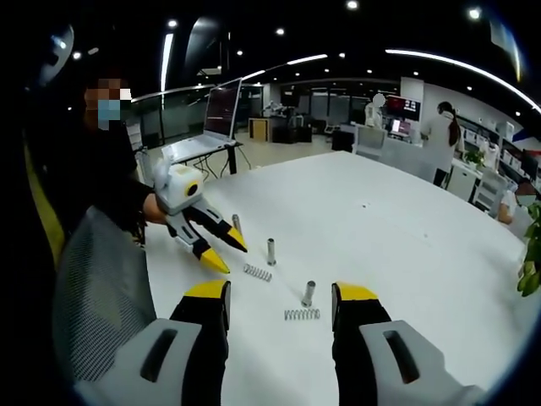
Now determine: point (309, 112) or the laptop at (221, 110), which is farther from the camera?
Point (309, 112) is further away.
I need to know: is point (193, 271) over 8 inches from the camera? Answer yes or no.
yes
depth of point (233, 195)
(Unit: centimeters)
Somewhere near 57.4 centimeters.
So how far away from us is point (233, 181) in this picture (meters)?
About 0.675 meters from the camera.
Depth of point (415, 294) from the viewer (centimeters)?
It's about 23.3 centimeters away.
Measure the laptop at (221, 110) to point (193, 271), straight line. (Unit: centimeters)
About 61.9 centimeters, straight-line.
